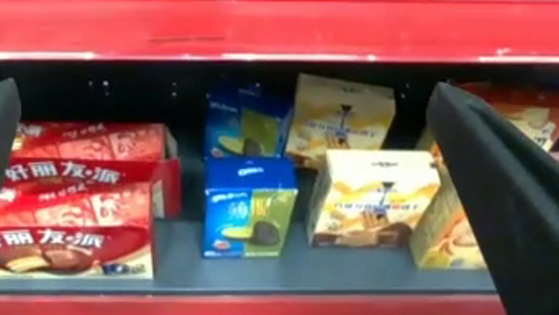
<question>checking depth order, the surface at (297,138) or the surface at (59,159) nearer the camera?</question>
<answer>Should be the surface at (59,159).</answer>
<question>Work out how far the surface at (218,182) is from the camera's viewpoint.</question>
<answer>Maybe 57.7cm.</answer>
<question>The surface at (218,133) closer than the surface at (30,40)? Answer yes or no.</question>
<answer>no</answer>
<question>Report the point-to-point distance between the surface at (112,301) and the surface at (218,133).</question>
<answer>It comes to 24.7cm.</answer>
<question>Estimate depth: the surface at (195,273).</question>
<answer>66.2cm or so.</answer>
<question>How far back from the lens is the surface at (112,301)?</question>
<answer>Its depth is about 63.3cm.</answer>
